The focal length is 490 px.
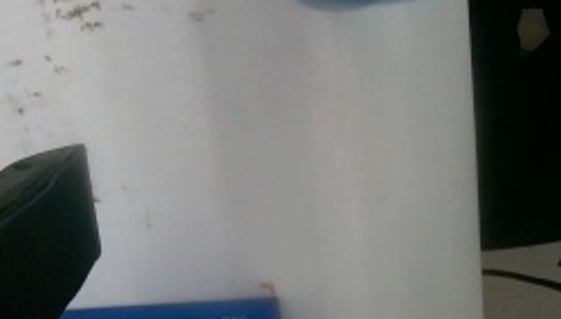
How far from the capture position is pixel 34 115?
0.325 metres

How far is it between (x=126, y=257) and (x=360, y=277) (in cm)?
16.4

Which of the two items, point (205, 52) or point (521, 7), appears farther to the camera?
point (521, 7)

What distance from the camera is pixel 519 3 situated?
467mm

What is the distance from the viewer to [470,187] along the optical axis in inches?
12.39

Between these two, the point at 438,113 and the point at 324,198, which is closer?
the point at 438,113

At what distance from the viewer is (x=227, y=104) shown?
31.3cm

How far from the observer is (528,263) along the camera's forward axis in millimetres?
1018

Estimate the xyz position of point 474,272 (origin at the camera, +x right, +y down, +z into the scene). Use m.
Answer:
(0.132, 0.077, 0.331)

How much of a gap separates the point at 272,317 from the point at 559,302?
3.123 feet

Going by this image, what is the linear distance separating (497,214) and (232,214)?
0.374 metres

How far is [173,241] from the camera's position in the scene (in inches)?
13.44

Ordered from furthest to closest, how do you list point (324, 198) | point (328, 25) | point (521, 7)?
point (521, 7), point (324, 198), point (328, 25)

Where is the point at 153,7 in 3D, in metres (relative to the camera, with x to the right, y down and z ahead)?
(-0.079, -0.094, 0.301)

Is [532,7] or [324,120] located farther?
[532,7]

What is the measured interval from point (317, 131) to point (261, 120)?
37 mm

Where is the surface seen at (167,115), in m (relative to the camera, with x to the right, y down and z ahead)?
(-0.074, -0.029, 0.318)

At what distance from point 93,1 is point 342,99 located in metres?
0.168

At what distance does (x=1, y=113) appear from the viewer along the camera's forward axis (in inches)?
12.88

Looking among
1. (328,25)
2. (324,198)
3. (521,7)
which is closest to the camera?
(328,25)

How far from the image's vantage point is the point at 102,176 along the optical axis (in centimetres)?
33.3

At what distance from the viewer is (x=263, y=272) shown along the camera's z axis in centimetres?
34.2

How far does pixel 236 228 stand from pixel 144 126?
91 millimetres
